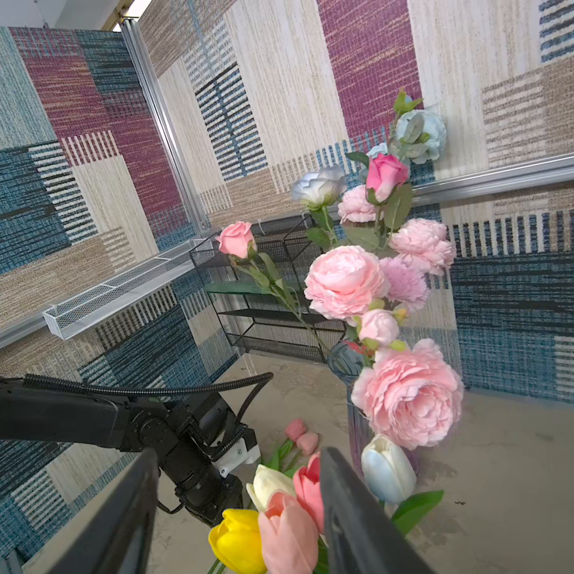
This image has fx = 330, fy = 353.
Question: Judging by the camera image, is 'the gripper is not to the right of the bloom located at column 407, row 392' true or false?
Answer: true

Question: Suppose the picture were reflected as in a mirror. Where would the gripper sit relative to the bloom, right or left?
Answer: right

